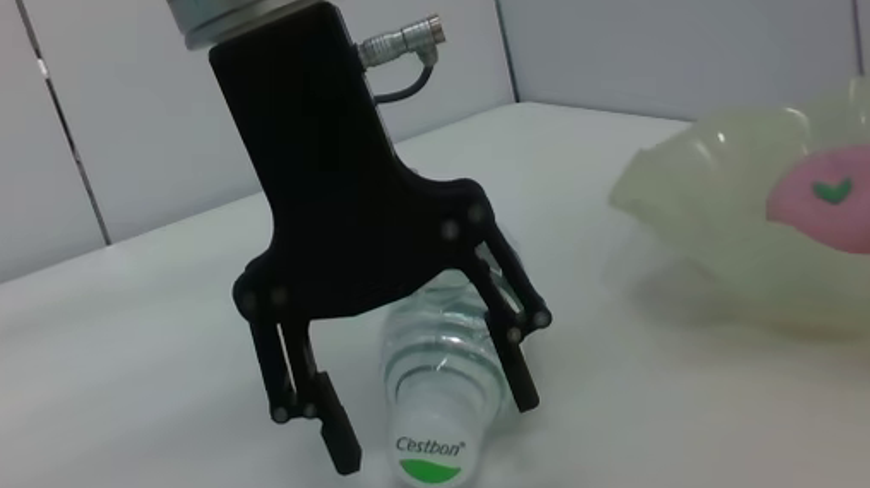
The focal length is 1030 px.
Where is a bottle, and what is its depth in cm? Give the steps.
Location: (447, 391)
Opposite edges: (385, 387), (503, 377)
Apparent size = √((503 - 385)² + (387 - 377)²) = 118 px
True size ≈ 4.5 cm
Distance = focal length × true size / apparent size = 1030 × 4.5 / 118 = 39.3 cm
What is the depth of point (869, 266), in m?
0.383
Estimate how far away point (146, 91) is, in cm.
86.5
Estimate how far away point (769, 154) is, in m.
0.545
